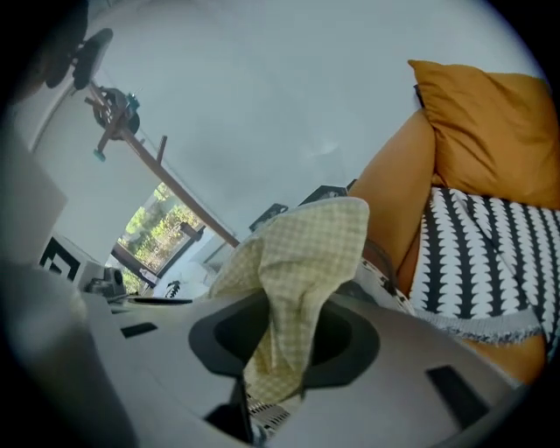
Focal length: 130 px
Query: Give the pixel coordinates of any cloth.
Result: x=297, y=254
